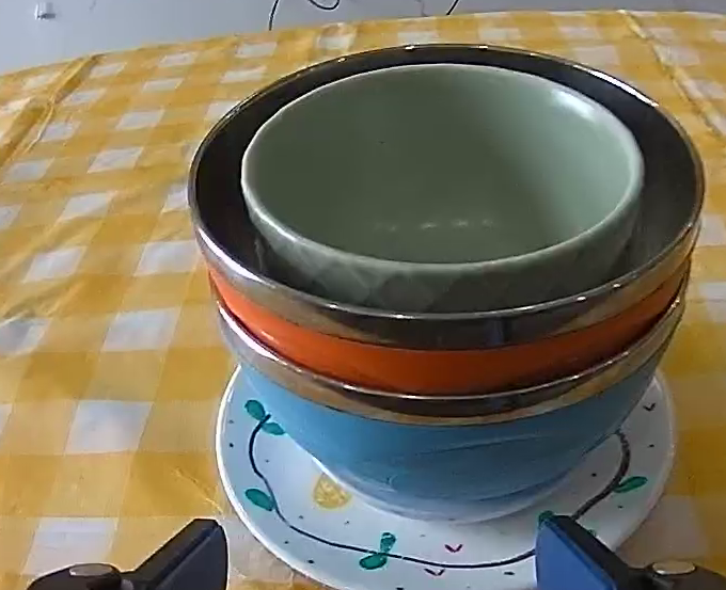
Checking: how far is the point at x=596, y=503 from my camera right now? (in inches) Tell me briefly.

From the lens, the point at x=596, y=503 is about 8.6in away.

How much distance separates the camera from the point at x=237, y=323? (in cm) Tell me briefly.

The distance from the camera to the point at x=237, y=323 is 17.3cm.

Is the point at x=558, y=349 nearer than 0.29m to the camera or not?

Yes.

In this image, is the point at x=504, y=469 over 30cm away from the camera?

No.

